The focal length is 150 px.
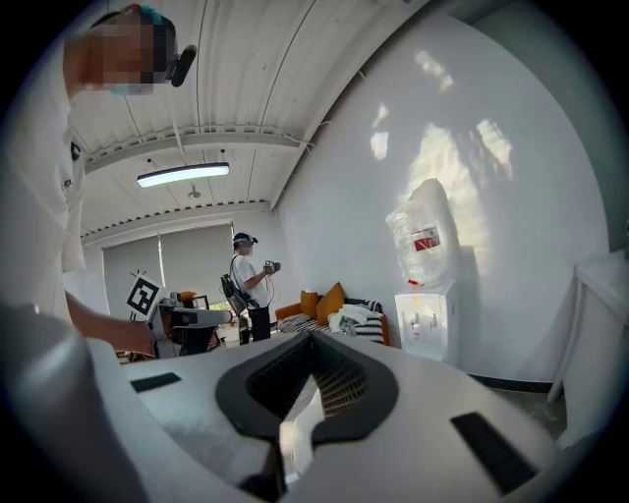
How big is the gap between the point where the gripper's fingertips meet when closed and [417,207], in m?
0.846

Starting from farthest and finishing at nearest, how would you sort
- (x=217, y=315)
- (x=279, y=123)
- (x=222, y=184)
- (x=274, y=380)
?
(x=222, y=184), (x=279, y=123), (x=217, y=315), (x=274, y=380)

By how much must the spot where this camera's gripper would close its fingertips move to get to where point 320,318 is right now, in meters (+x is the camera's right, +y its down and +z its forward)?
(0.072, 0.669, 1.598)

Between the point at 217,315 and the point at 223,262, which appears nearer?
the point at 217,315

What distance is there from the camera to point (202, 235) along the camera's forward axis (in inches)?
107.83

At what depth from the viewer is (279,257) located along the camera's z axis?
319.6 cm

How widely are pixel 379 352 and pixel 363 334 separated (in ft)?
3.778

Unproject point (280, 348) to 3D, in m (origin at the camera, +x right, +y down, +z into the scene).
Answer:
(-0.021, 0.055, 0.081)

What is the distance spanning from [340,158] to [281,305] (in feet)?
9.182

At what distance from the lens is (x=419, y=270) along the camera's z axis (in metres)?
0.702

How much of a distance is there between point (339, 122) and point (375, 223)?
1.167 metres

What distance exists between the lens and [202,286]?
258.8cm

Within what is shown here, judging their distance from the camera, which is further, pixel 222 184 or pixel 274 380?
pixel 222 184

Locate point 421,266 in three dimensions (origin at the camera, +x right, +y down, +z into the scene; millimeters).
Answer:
(552, 44, 687)

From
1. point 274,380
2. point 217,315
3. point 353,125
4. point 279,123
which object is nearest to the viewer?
point 274,380

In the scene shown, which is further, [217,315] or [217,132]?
[217,132]

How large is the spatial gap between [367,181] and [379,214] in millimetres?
323

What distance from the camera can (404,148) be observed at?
0.820 meters

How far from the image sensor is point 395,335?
3.794 feet

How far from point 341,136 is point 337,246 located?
1.192 m

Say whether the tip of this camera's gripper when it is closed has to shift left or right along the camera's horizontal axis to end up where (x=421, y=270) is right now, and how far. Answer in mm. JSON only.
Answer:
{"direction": "right", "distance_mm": 565}

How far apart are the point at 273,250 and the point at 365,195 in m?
2.404

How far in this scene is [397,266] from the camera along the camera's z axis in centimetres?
108.4

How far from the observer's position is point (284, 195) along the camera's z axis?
9.105 ft

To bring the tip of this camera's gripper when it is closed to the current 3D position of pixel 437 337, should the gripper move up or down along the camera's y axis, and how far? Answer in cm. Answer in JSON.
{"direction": "down", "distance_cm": 36.2}

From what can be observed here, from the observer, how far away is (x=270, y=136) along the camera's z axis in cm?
151.8

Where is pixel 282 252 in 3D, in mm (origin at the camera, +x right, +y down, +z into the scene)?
(-726, -114, 3244)
